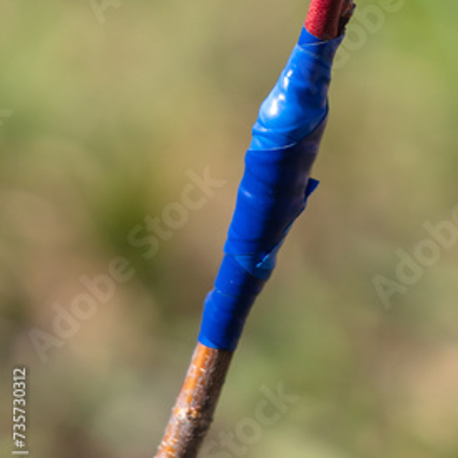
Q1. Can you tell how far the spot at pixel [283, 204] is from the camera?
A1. 31.2 cm

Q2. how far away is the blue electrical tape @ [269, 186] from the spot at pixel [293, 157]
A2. 0.8 cm

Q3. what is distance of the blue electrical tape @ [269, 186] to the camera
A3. 31.0 cm

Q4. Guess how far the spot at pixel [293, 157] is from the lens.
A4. 30.9 cm

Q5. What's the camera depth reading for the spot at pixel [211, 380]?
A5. 31.9 cm

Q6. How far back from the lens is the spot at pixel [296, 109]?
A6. 30.7 cm

